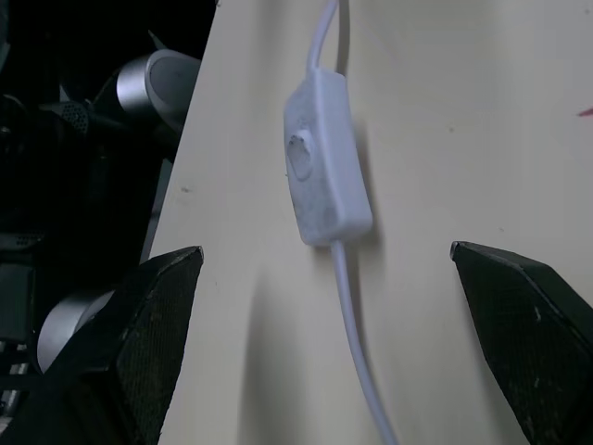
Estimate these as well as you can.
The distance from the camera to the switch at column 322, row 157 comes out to 11.2cm.
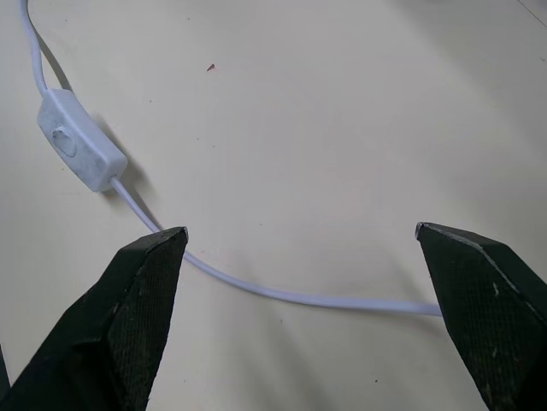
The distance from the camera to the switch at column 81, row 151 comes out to 17.2cm.
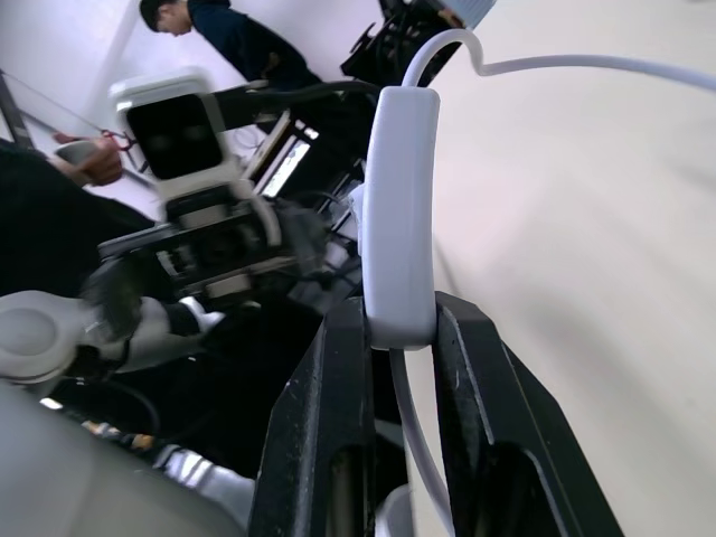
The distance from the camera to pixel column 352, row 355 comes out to 7.0cm.
